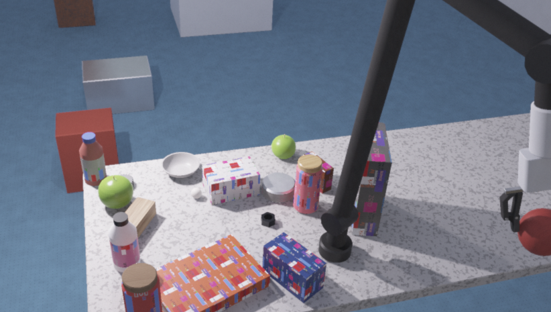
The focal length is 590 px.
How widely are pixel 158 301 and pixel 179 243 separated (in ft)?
0.798

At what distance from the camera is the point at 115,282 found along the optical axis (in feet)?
4.033

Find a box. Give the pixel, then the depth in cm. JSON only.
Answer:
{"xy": [373, 186], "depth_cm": 128.8}

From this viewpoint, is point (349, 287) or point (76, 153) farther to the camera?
point (76, 153)

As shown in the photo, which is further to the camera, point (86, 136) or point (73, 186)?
point (73, 186)

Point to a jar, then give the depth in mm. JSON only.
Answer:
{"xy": [141, 291], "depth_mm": 1052}

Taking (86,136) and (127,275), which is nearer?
(127,275)

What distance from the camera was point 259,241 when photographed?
52.98 inches

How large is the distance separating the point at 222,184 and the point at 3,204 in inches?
64.32

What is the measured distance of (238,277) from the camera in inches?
47.82

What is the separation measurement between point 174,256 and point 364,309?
1168 mm

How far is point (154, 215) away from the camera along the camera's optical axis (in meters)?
1.396

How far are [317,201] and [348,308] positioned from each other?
0.284 m

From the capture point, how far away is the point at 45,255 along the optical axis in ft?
7.864

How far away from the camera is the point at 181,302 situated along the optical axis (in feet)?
3.790

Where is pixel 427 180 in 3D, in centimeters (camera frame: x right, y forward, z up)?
(40.1, 155.7, -6.3)

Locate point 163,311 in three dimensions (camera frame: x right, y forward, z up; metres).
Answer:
(-0.221, 1.173, -0.308)

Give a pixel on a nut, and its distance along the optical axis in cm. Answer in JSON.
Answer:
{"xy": [267, 217], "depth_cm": 140.1}

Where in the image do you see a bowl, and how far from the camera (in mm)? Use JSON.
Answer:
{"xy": [180, 164], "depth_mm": 1553}

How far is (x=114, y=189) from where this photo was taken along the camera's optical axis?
136.3cm

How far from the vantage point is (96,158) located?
1431 mm
